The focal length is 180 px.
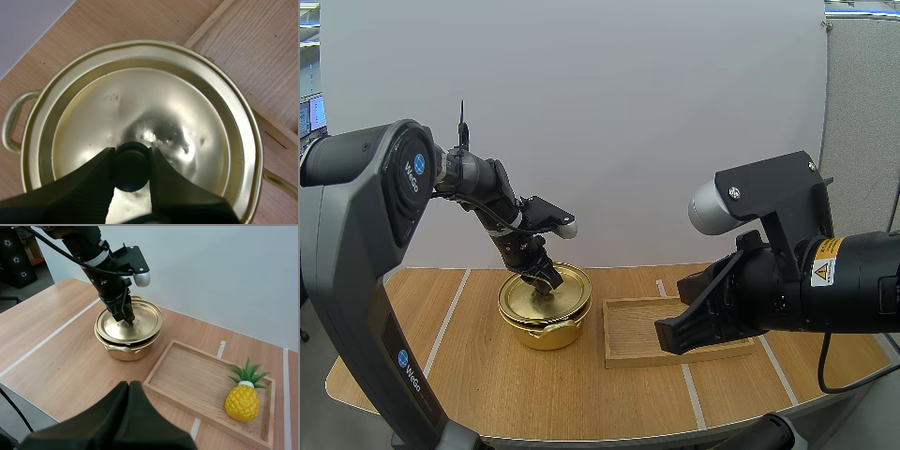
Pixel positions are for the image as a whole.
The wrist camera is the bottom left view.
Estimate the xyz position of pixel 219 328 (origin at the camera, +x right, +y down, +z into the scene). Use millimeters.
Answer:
(216, -34, 562)

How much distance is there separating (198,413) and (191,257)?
1.246 ft

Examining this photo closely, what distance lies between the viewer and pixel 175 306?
0.603 meters

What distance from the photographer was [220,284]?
481 mm

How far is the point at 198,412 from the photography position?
1.162 feet

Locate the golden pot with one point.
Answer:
(122, 351)

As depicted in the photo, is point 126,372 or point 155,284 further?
point 155,284

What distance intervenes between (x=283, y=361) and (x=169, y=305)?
14.43 inches

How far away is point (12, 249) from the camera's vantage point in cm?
175.2

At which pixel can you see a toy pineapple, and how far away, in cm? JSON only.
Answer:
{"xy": [244, 397], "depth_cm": 33.0}

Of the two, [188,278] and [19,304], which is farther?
[19,304]

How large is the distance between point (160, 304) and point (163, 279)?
93 mm

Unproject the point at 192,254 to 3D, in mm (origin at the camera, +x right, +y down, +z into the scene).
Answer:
(110, -221, 464)

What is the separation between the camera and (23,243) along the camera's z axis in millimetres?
2028

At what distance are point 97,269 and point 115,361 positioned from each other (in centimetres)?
23.5

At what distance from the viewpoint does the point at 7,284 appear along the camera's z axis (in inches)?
78.86

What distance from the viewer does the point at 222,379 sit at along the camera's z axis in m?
0.423

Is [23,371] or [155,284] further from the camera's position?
[155,284]

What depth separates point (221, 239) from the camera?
411 mm

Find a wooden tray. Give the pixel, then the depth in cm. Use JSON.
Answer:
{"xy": [186, 374], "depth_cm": 42.9}
